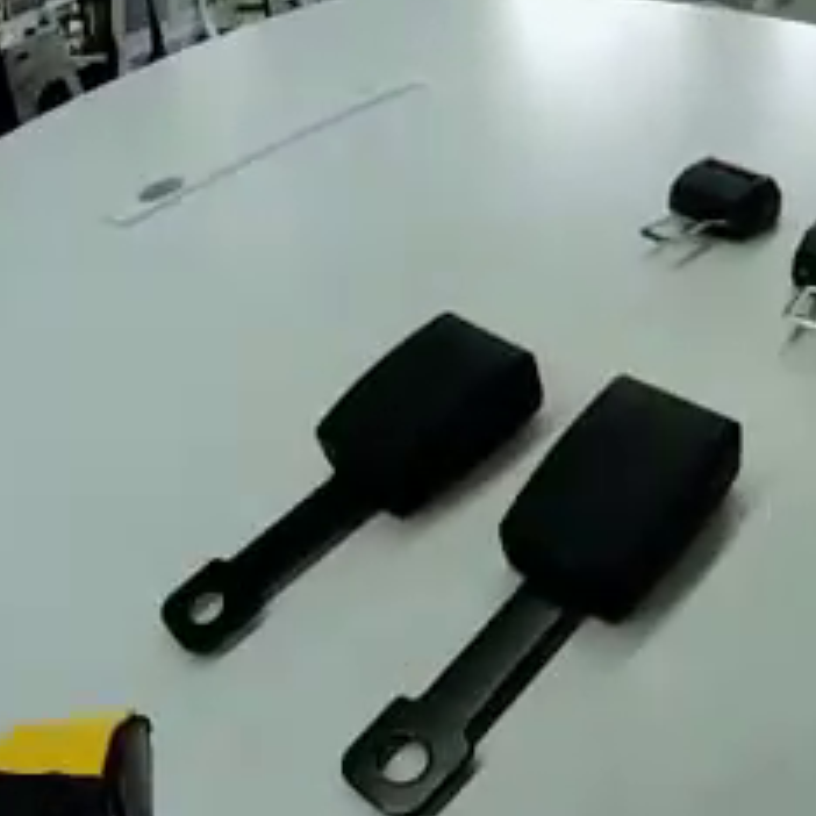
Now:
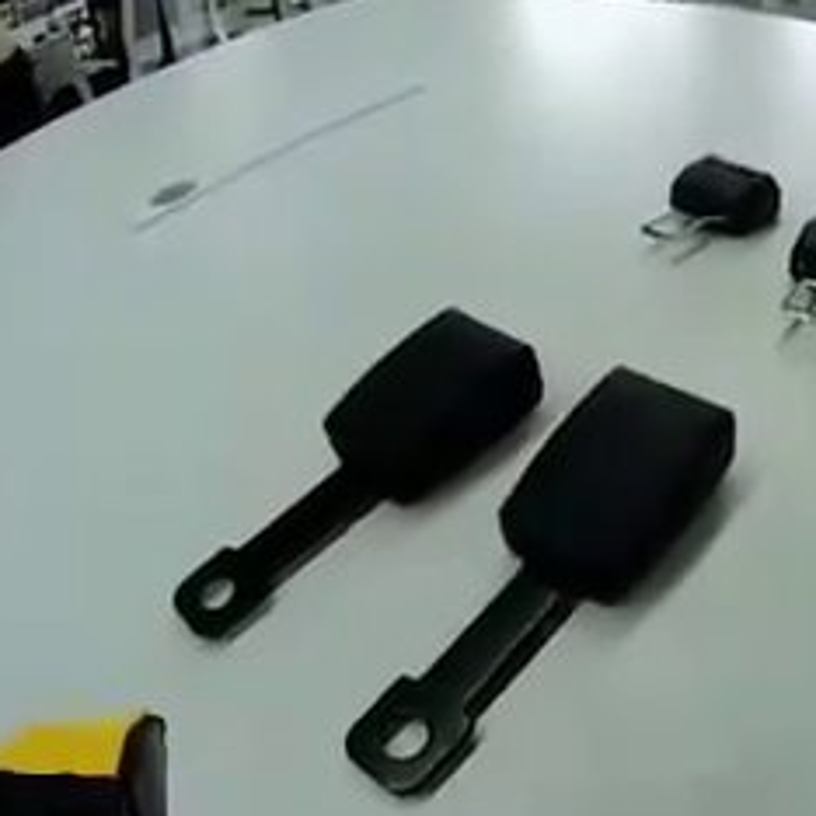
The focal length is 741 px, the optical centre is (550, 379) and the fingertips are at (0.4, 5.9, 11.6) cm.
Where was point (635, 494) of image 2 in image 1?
[639, 507]
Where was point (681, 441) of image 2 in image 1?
[686, 452]
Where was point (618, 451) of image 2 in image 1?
[622, 462]
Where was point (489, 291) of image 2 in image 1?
[487, 294]
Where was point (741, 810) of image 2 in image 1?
out of view
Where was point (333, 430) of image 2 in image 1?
[325, 438]
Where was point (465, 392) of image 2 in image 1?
[462, 399]
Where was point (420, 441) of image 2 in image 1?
[415, 450]
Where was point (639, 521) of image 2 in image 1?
[644, 534]
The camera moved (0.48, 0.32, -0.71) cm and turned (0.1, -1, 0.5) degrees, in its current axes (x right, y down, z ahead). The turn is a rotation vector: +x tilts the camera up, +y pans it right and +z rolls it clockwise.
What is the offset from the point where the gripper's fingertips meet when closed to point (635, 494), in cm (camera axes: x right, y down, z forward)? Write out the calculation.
Same point in image 1: (639, 507)
Lens distortion: too large to triangulate
Depth by eye ≈ 21.8 cm
Right of the camera = (x - centre x) × depth / focal length = (635 - 550) × 21.8 / 741 = 2.5 cm
Down from the camera = (y - centre y) × depth / focal length = (494 - 379) × 21.8 / 741 = 3.4 cm
Offset = (right, down, depth) - fingertips = (2.5, 3.4, 21.8) - (0.4, 5.9, 11.6) = (2.1, -2.5, 10.2) cm
Between the fingers? no
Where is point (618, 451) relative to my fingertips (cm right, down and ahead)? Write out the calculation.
Same point in image 1: (622, 462)
Lens distortion: small
Corrected for the turn = (622, 462) rotated by (-0.1, 1, -0.5) degrees = (636, 463)
Parallax in x = 636 - 618 = 18 px
Pixels from centre = 636 - 550 = 86 px
Depth = (focal length × move right - pixels from centre × move ahead) / parallax = (741 × 0.48 - 86 × (-0.71)) / 18 = (355.68 - (-61.06)) / 18 = 416.74 / 18 = 23.2 cm
Right of the camera = (x - centre x) × depth / focal length = (618 - 550) × 23.2 / 741 = 2.1 cm
Down from the camera = (y - centre y) × depth / focal length = (451 - 379) × 23.2 / 741 = 2.3 cm
Offset = (right, down, depth) - fingertips = (2.1, 2.3, 23.2) - (0.4, 5.9, 11.6) = (1.7, -3.6, 11.6) cm
Between the fingers? no
